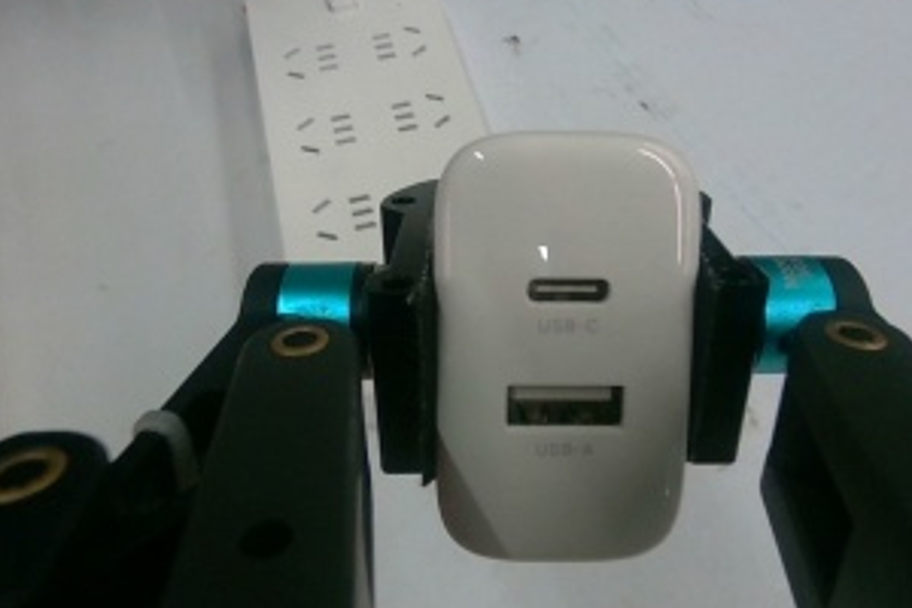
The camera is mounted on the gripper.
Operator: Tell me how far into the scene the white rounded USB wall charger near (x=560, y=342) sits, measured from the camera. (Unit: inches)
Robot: roughly 3.6 in
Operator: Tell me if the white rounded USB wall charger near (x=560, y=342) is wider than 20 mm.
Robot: yes
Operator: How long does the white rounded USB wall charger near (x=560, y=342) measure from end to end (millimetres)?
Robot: roughly 61 mm
